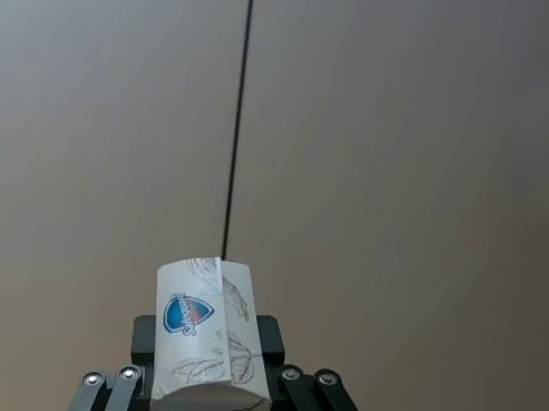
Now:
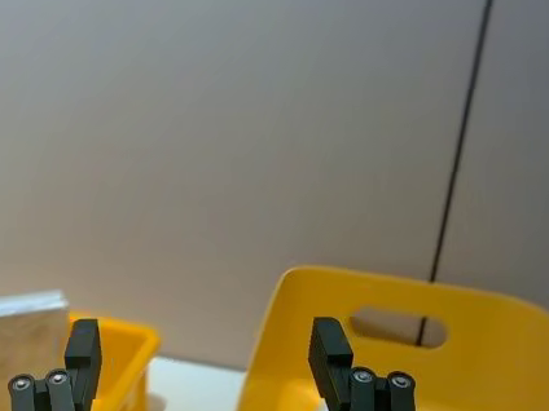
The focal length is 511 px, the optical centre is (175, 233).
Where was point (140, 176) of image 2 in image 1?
out of view
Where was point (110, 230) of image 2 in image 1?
out of view
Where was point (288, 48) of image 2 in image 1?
[63, 223]
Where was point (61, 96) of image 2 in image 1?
out of view
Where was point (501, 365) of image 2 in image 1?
out of view
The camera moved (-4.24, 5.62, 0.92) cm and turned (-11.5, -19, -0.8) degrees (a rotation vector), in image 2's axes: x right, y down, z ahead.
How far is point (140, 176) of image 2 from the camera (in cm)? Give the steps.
Match in image 1: out of view, so can't triangulate
Estimated depth ≈ 47.3 cm
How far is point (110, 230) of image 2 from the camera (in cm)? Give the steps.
Match in image 1: out of view, so can't triangulate
Estimated depth ≈ 49.5 cm
